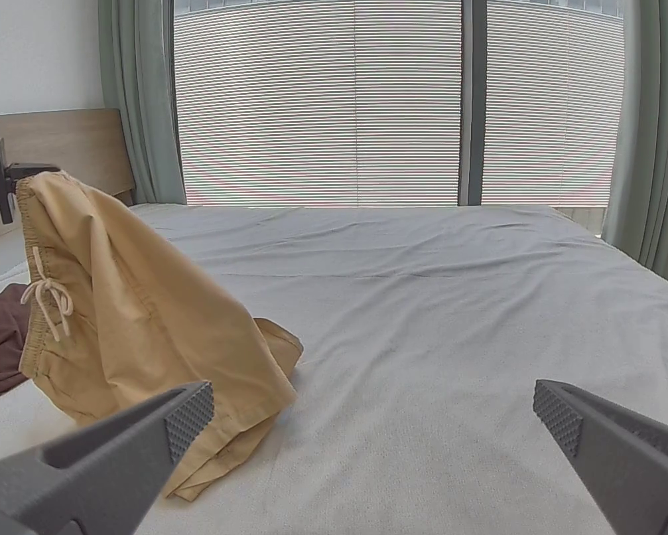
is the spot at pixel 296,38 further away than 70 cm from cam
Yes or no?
yes
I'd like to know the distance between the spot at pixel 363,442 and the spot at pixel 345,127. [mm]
1359 mm
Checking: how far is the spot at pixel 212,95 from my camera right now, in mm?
1464 mm
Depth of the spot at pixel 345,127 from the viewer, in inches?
57.9 in
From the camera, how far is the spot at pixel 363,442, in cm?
41.3 cm
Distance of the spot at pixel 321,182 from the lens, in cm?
158.1 cm
